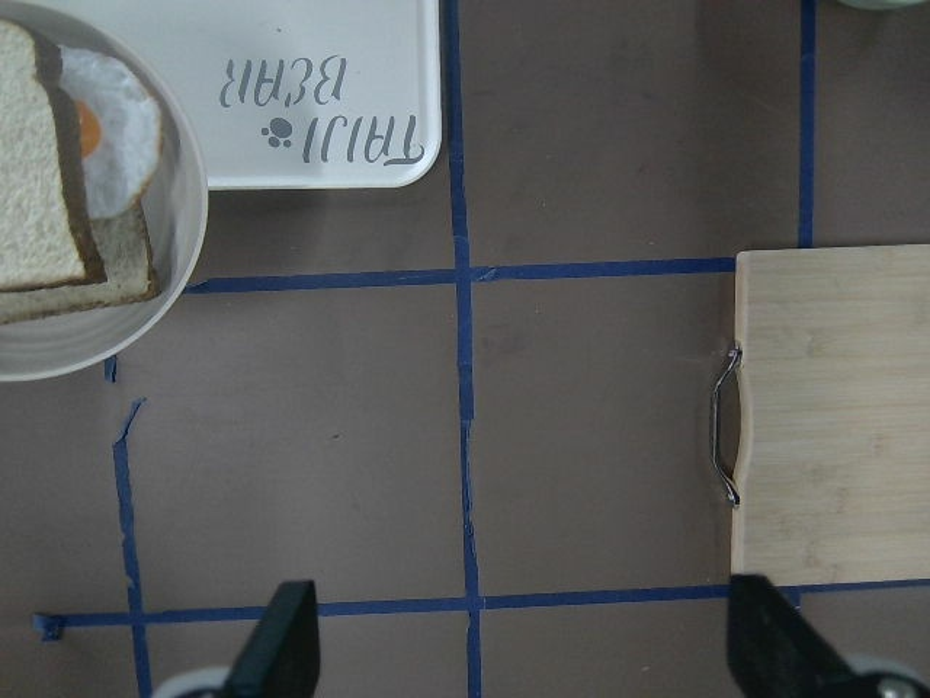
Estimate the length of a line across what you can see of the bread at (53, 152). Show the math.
Physical size ≈ 10.9 cm
Endpoints: (53, 44), (53, 285)
Apparent size = 285 - 44 = 241 px
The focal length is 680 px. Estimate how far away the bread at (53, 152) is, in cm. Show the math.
Depth = focal length * physical size / apparent size = 680 * 10.9 / 241 = 30.8 cm
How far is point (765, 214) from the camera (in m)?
0.46
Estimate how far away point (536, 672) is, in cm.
50.2
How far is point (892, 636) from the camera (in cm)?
50.3
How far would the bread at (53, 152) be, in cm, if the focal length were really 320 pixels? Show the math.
Depth = focal length * physical size / apparent size = 320 * 10.9 / 241 = 14.5 cm
